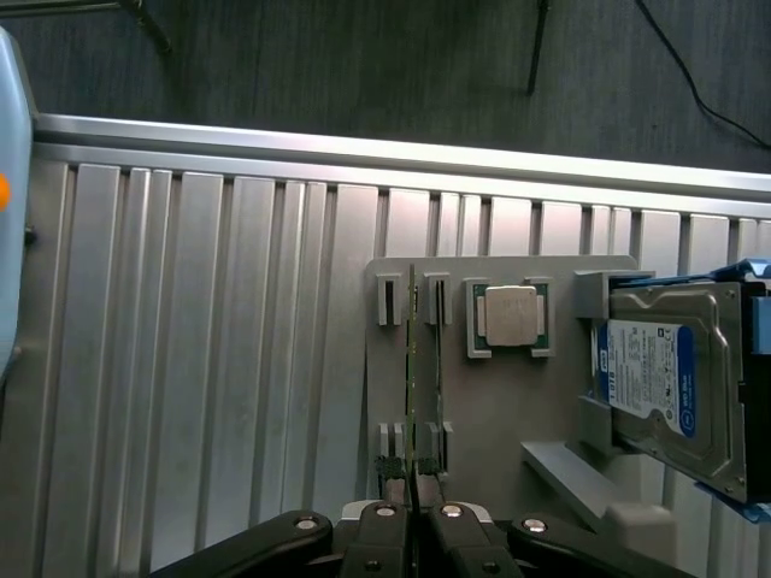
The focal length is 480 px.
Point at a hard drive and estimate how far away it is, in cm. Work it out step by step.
Pixel: (683, 379)
Endpoints: (682, 284), (682, 471)
Span in the image = 471 − 284 = 187 px
Real span ≈ 10.0 cm
Distance = focal length × real span / span in the image = 480 × 10.0 / 187 = 25.7 cm
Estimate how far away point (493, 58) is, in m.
1.242
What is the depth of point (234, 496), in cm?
35.8
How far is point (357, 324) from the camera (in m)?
0.361
